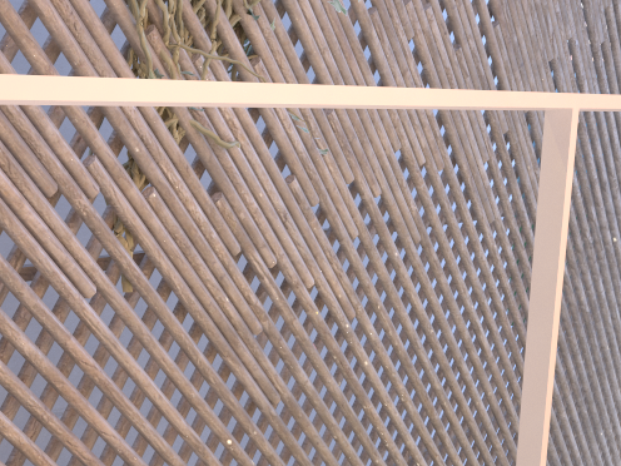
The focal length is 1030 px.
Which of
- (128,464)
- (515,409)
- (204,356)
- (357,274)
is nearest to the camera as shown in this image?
(128,464)

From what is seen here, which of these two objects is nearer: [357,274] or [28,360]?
[28,360]

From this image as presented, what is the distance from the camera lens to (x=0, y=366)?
2014 millimetres

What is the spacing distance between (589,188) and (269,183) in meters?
2.20

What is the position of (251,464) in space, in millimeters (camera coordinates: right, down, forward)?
(-144, 571, 2714)

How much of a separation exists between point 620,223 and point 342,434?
7.72 feet

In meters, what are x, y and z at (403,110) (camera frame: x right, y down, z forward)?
(0.25, -0.31, 3.33)

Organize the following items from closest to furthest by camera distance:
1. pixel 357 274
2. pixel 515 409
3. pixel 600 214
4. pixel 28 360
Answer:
pixel 28 360 → pixel 357 274 → pixel 515 409 → pixel 600 214

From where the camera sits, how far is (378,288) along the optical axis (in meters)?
3.38

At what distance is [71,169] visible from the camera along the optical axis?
2.21m

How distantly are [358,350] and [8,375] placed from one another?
1.36 m

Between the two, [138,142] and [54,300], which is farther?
[54,300]

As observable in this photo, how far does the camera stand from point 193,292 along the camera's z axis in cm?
255

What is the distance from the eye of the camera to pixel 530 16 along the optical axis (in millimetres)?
4011

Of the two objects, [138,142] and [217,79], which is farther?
[217,79]

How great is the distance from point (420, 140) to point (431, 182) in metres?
0.16

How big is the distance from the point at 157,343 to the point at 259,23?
0.79 metres

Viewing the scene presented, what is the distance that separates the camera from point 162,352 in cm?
242

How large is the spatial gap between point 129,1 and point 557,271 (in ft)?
6.10

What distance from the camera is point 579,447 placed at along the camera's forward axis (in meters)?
5.09

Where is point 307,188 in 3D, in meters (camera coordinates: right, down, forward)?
(-0.01, -0.10, 2.92)

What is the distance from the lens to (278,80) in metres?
2.81

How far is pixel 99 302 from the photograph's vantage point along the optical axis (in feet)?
7.69
